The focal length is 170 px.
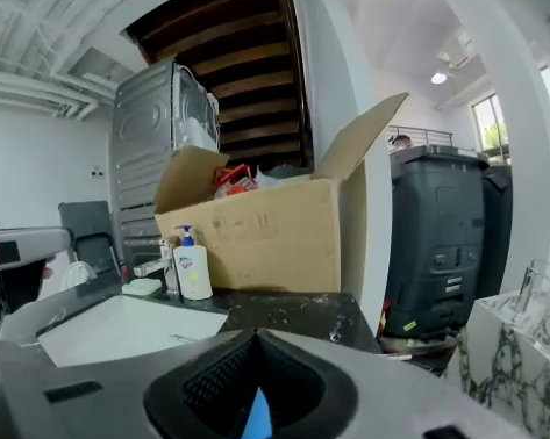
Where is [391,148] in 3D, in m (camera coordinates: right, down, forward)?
(0.560, -0.354, 0.762)

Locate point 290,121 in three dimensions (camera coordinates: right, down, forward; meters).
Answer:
(0.188, -1.135, 1.935)

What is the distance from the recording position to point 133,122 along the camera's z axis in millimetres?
744

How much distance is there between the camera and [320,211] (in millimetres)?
383

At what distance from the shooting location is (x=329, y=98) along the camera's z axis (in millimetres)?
965

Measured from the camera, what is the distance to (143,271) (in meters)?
0.34

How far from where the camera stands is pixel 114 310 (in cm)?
31.8

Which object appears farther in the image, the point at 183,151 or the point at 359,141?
the point at 183,151

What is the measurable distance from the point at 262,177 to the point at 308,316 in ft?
1.35

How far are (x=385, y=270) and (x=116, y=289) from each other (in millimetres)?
977

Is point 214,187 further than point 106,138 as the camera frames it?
No

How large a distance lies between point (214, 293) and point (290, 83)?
1.82 meters

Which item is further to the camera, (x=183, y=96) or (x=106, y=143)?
(x=106, y=143)

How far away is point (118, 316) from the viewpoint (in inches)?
11.59

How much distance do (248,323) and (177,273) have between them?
0.27 metres

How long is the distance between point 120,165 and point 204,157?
63.3 centimetres

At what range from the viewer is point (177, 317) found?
32.0cm

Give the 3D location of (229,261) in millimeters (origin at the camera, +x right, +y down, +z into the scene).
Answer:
(-121, 113, 447)

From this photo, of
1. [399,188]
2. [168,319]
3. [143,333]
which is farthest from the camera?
[399,188]

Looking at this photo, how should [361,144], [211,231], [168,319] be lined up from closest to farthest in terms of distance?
[168,319] < [361,144] < [211,231]

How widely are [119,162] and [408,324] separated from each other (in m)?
1.78

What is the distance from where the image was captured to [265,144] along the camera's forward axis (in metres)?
2.20

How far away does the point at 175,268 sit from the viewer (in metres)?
0.43
